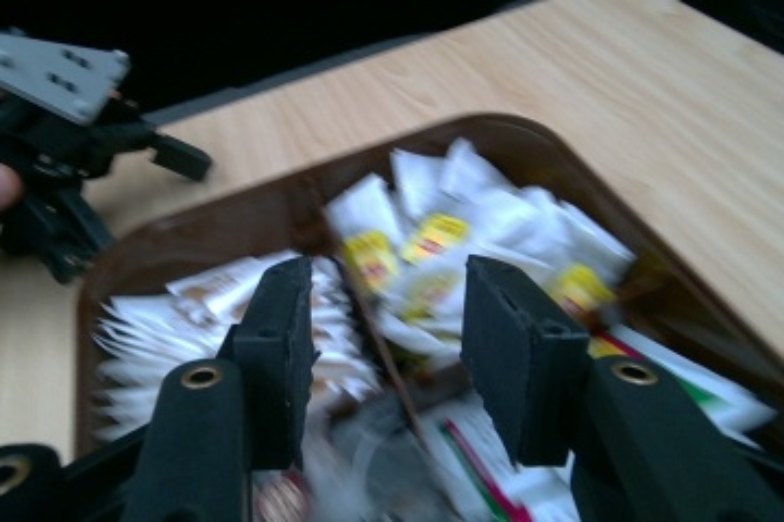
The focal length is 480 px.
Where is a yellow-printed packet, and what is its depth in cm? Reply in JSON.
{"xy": [443, 231], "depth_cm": 23.6}
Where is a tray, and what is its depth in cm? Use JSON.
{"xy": [266, 220], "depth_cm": 26.8}
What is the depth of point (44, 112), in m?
0.24
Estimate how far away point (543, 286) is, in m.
0.22
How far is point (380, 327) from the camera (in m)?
0.21
